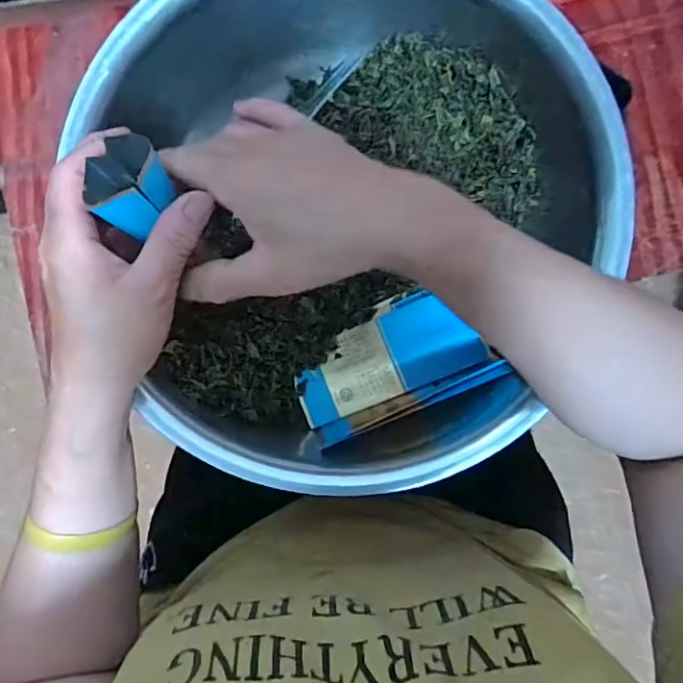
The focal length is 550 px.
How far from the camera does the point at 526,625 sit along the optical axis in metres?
0.261

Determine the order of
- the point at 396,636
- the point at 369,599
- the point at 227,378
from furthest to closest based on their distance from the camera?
the point at 227,378, the point at 369,599, the point at 396,636

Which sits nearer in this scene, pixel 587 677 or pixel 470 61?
pixel 587 677

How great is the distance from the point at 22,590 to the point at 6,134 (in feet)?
1.112

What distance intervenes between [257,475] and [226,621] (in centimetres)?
8.8

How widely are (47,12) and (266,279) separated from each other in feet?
1.107

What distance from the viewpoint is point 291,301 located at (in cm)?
37.6

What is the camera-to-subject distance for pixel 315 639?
0.271 meters

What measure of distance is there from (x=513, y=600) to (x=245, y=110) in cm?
30.3

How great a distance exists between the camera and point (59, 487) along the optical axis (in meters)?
0.292

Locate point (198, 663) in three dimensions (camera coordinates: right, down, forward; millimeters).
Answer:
(-64, 142, 251)

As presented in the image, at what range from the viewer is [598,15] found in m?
0.421

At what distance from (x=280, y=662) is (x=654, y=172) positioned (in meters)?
0.419

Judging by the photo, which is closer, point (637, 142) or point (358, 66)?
point (358, 66)

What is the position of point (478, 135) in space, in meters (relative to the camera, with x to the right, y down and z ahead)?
(0.097, -0.146, 0.385)

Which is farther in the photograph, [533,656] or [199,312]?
[199,312]

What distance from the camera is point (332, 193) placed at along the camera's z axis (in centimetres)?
25.7

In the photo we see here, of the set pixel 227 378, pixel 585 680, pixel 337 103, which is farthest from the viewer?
pixel 337 103

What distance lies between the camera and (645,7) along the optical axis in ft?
1.361

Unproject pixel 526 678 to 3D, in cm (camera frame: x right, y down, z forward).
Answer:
(7.6, 13.8, 23.9)

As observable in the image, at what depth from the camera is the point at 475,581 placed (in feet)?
1.034

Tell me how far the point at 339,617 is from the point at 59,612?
17.1cm

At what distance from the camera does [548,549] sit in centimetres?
47.1
